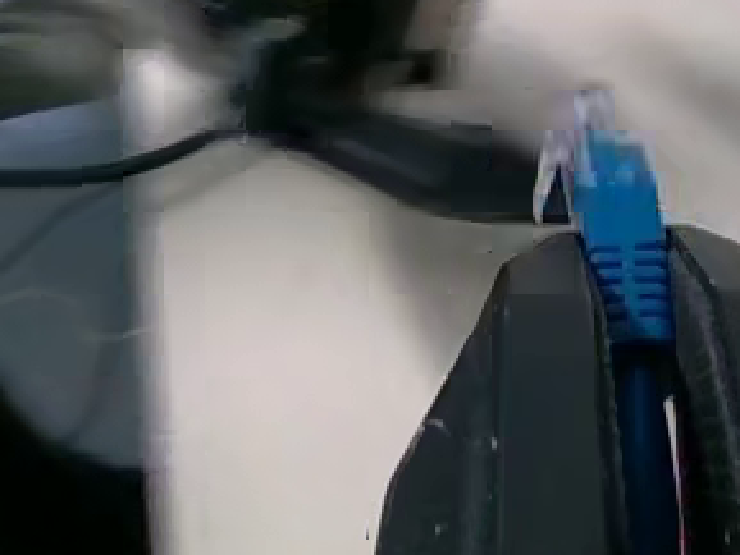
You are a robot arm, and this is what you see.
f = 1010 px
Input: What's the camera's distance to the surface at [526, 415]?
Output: The depth is 0.067 m.
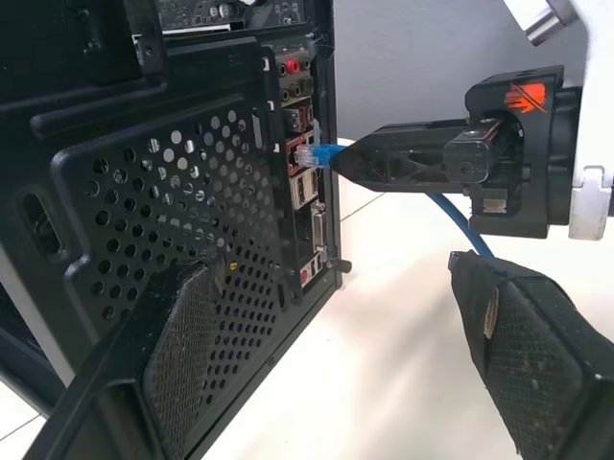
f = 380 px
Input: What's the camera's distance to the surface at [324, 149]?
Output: The depth is 0.204 m.
